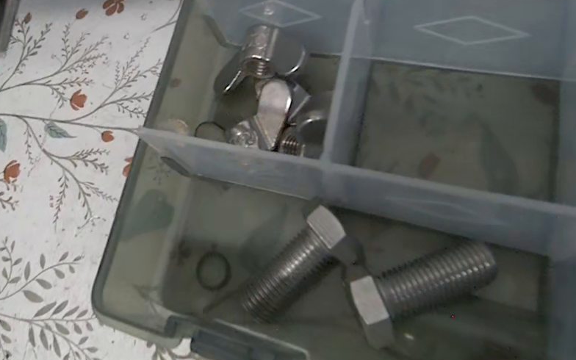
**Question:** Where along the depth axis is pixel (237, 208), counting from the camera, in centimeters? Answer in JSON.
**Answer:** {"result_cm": 22.7}

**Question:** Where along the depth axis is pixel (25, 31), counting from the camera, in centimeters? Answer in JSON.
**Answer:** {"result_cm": 28.2}

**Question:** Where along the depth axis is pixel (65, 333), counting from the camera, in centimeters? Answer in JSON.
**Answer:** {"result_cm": 22.8}

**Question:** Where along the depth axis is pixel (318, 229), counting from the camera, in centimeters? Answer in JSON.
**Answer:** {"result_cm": 19.2}

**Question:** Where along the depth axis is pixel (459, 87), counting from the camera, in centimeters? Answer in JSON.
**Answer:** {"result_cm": 22.3}

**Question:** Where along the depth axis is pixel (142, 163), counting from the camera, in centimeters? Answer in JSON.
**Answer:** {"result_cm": 18.9}

